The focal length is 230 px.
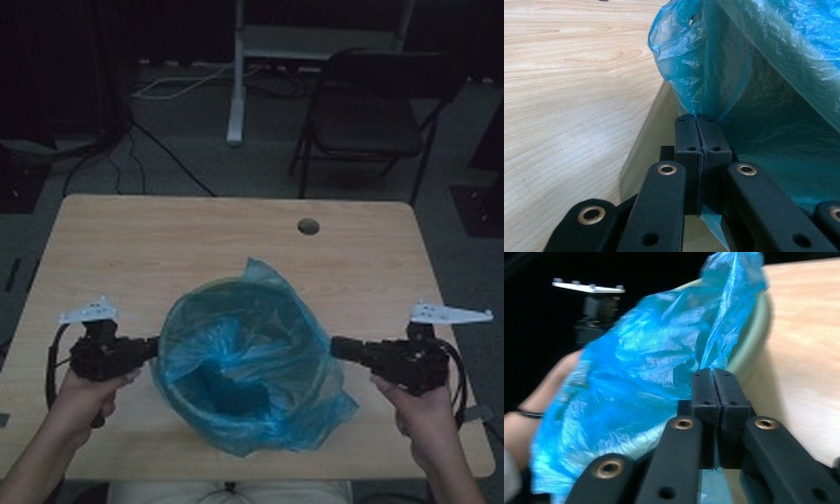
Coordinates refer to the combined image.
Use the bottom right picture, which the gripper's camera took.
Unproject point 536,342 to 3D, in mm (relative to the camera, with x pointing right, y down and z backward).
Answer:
(-631, -164, -1103)

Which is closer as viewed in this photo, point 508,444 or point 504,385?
point 508,444

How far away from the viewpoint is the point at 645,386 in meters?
0.191

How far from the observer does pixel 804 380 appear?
0.322m

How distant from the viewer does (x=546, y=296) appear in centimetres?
105.1

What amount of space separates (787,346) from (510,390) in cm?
122.4

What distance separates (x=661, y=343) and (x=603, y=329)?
0.173 m

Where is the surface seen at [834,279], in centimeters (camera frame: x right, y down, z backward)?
(33.1, -20.0, -43.9)

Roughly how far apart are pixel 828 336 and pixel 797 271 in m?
0.280

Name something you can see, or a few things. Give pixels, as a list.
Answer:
- film [650,366]

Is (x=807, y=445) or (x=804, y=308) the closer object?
(x=807, y=445)

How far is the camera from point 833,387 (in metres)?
0.289

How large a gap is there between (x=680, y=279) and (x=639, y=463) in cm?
141.4

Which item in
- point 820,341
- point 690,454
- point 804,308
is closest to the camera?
point 690,454

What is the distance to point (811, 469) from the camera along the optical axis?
0.168 feet

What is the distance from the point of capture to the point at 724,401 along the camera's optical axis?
0.081 m

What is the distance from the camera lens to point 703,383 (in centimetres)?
9.9

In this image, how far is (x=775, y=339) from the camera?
0.417m
